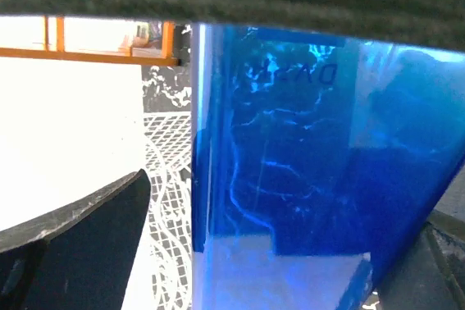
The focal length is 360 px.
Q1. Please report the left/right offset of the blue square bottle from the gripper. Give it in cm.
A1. right 1.7 centimetres

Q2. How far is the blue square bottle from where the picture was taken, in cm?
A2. 6.2 centimetres

